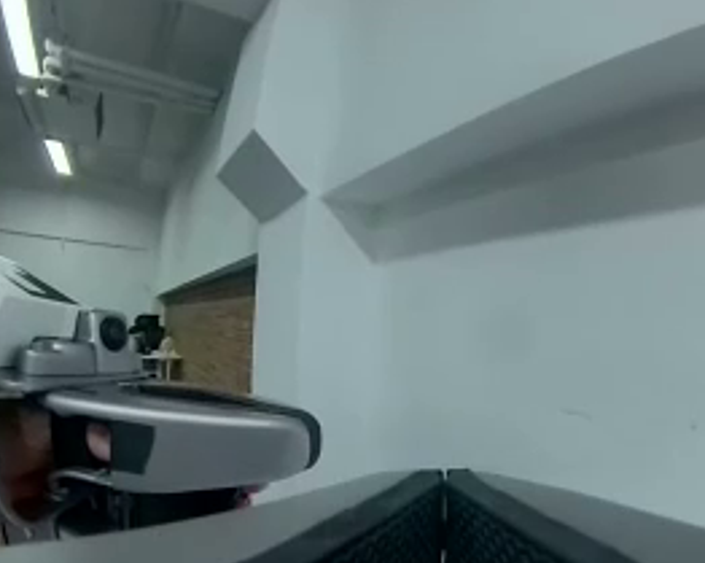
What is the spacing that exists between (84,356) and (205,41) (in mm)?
3281

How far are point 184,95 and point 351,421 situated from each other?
290.3 cm

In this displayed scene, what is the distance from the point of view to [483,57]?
541mm

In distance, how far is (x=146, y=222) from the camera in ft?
18.72

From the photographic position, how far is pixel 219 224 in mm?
2236

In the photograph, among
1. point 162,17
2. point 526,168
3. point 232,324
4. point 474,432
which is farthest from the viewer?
point 162,17

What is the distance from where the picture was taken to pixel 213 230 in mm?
2322

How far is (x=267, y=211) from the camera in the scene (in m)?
1.22

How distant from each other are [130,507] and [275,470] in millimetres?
88

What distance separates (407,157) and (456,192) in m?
0.14

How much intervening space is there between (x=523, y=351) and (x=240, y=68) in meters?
1.20

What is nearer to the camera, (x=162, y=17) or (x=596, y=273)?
(x=596, y=273)

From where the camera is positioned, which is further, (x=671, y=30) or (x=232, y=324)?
(x=232, y=324)

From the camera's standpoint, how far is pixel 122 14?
2.66 meters

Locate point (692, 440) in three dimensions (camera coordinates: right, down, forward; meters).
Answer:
(0.417, 0.211, 0.377)

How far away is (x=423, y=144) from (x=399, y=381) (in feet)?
1.75

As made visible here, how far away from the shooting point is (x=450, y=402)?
769 millimetres

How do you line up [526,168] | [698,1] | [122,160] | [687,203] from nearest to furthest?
[698,1] < [687,203] < [526,168] < [122,160]

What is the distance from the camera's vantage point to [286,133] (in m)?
0.98

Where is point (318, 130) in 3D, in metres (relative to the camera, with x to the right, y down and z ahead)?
(-0.095, -0.383, 1.012)

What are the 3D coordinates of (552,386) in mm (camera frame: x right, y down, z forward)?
(308, 170, 570)

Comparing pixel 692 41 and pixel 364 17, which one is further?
pixel 364 17

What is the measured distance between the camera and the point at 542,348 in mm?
595
